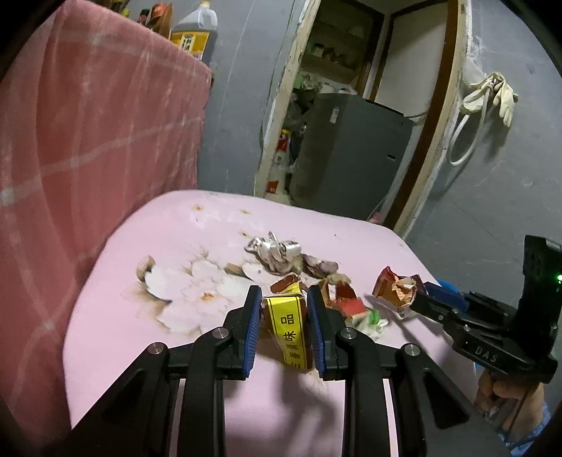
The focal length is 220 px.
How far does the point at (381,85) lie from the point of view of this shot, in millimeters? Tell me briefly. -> The distance from the camera to the point at (381,85) is 1366 mm.
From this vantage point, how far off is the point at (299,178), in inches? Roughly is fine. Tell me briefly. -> In camera coordinates, the point at (299,178) has a depth of 58 in.
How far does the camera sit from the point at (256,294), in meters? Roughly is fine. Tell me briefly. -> The point at (256,294) lies at roughly 0.11 m from the camera.
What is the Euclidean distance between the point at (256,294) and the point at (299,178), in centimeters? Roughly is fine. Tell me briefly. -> Measured in 3D, the distance from the point at (256,294) to the point at (299,178) is 144 cm.
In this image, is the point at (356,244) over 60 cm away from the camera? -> no
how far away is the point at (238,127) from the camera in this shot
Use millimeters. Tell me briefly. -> The distance between the lens and the point at (238,127) is 617 mm.
